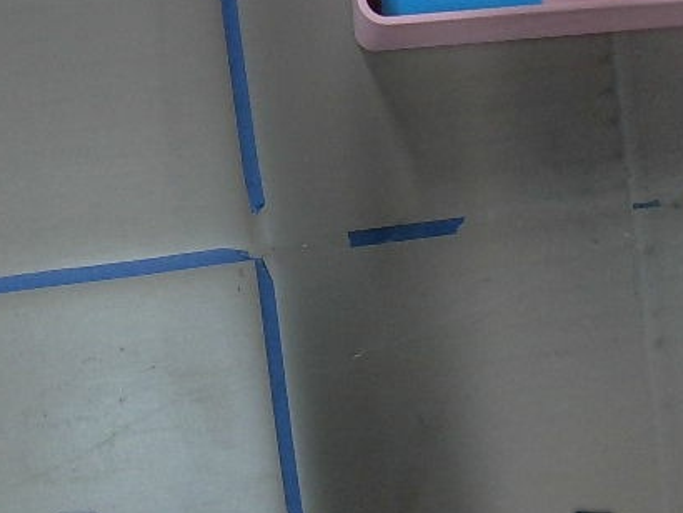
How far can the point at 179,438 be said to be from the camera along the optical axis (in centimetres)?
48.9

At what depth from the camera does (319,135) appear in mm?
487

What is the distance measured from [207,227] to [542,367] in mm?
231

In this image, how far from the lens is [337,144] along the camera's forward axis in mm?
488

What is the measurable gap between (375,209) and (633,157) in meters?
0.166

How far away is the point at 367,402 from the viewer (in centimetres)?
49.7

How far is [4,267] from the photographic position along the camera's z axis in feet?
1.558

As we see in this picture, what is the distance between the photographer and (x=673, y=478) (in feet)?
1.692

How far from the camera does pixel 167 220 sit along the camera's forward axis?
48.2 cm

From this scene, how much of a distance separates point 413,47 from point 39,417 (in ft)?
1.094

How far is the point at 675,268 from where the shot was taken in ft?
1.670

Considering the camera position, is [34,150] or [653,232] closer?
[34,150]

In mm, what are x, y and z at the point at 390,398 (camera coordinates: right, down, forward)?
(31, 91, 499)

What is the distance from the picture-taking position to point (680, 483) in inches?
20.32

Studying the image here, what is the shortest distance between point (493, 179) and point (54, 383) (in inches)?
12.13

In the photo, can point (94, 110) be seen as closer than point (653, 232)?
Yes

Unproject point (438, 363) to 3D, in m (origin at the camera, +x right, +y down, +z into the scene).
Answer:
(0.062, 0.068, 0.500)

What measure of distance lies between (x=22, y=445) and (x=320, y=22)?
1.079ft

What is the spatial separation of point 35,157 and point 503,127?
29.6 centimetres

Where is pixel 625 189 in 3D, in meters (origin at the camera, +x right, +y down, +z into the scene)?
(0.179, -0.043, 0.504)
